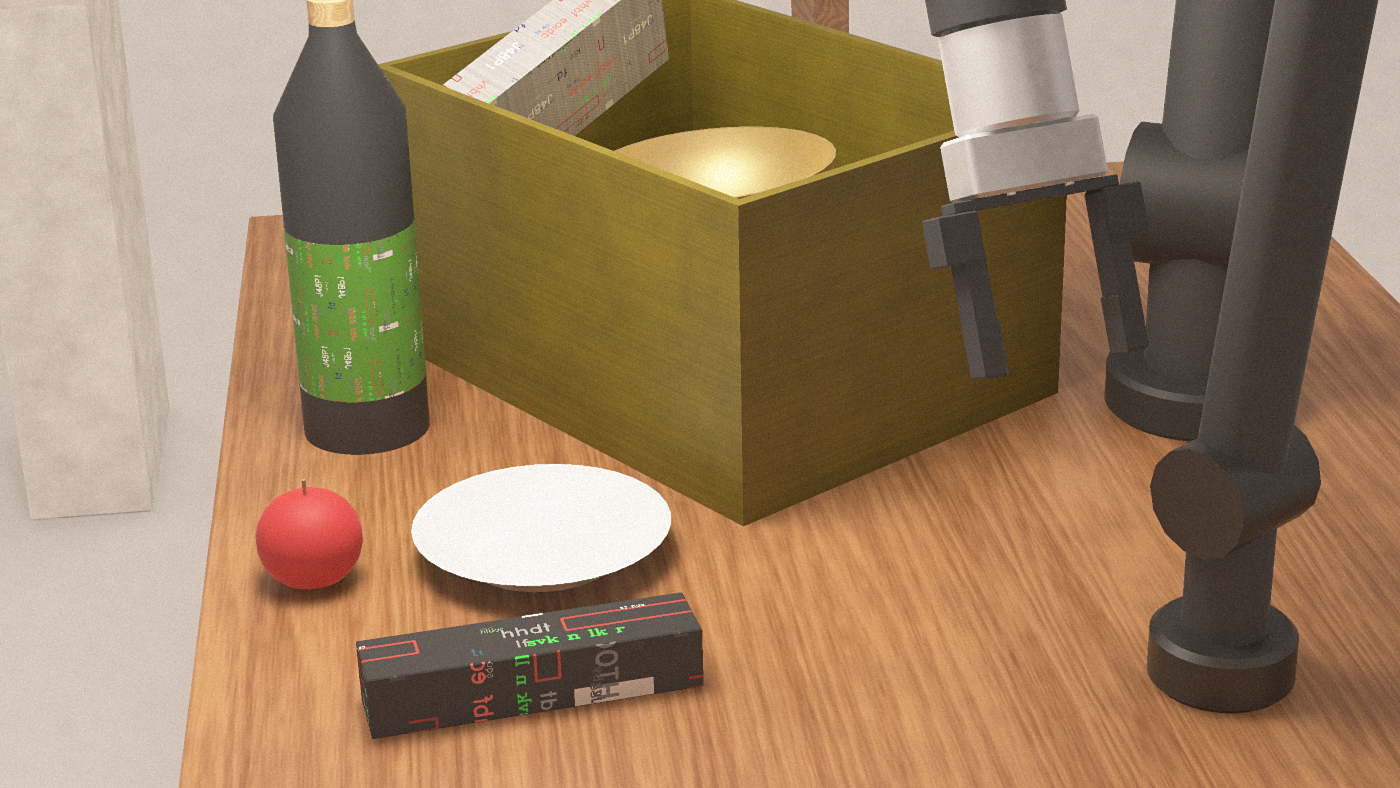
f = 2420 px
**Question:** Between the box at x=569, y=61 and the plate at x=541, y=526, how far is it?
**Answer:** 0.37m

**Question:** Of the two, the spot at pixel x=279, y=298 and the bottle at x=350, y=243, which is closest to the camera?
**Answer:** the bottle at x=350, y=243

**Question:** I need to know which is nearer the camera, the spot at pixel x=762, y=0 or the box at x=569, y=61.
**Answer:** the box at x=569, y=61

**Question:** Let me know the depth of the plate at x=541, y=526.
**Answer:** 1.56m

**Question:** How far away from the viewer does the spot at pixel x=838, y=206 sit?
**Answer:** 1.53m

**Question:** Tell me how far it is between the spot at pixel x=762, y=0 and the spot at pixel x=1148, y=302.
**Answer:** 3.91m

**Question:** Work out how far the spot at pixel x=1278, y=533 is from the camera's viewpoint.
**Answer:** 1.54m

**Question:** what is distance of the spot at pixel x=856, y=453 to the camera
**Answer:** 1.61m

